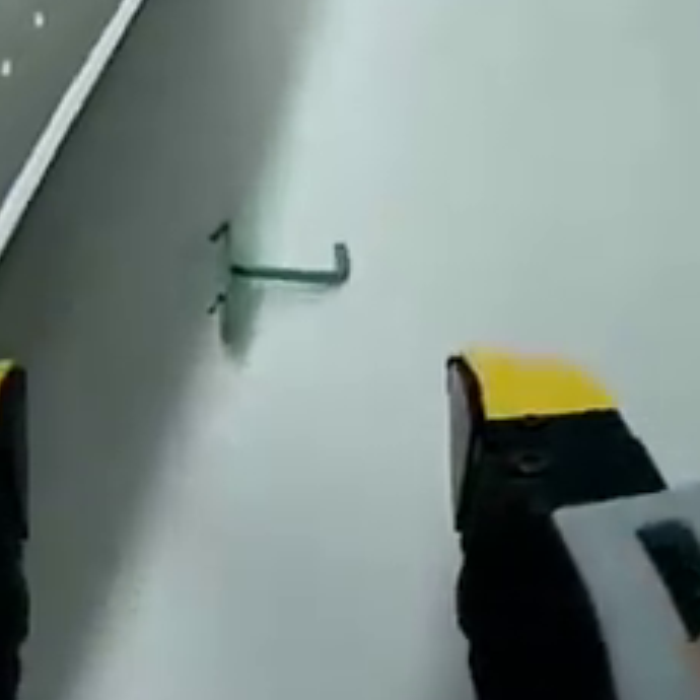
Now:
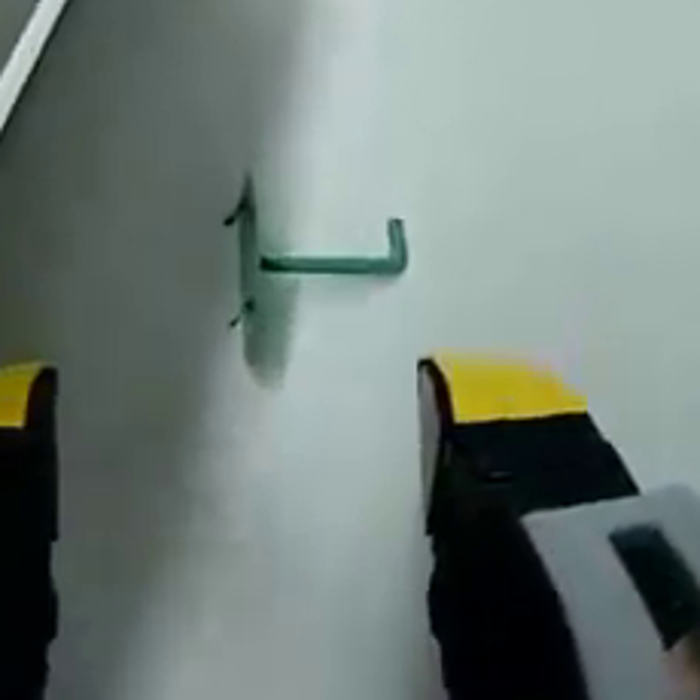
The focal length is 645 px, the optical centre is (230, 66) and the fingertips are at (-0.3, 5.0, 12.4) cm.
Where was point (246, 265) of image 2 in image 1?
[223, 273]
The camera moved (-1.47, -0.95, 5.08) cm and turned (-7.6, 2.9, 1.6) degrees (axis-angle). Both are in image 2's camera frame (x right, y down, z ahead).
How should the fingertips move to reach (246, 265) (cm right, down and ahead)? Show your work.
In image 1: (223, 273)
Lens distortion: small
Corrected for the turn = (223, 273) rotated by (7.6, -2.9, -1.6) degrees = (195, 183)
Parallax in y = 183 − 265 = -82 px
Pixels from centre = 183 − 66 = 117 px
Depth = (focal length × move down − pixels from centre × move ahead) / parallax = (645 × (-0.95) − 117 × 5.08) / (-82) = (-612.75 − 594.36) / (-82) = -1207.11 / (-82) = 14.7 cm
Right of the camera = (x − centre x) × depth / focal length = (246 − 230) × 14.7 / 645 = 0.4 cm
Down from the camera = (y − centre y) × depth / focal length = (265 − 66) × 14.7 / 645 = 4.5 cm
From the fingertips = (right, down, depth) − fingertips = (0.4, 4.5, 14.7) − (-0.3, 5.0, 12.4) = (0.7, -0.5, 2.3) cm
If I closed now, would that point be between the fingertips? no
